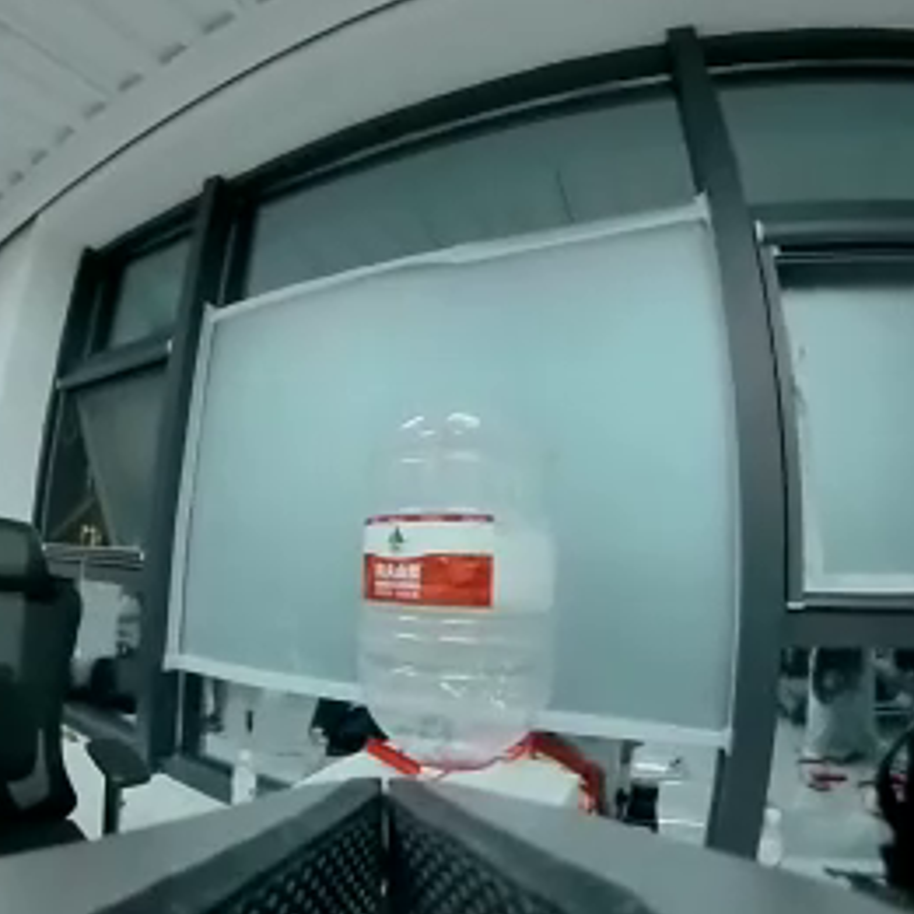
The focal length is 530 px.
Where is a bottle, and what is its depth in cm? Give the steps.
Location: (453, 614)
Opposite edges: (363, 589), (552, 594)
Span in pixels = sqrt((552 - 363)^2 + (594 - 589)^2) = 189 px
Actual span: about 21.5 cm
Distance = focal length * actual span / span in pixels = 530 * 21.5 / 189 = 60.3 cm
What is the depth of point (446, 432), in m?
0.592
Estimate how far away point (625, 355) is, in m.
1.115
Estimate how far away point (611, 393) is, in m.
1.121
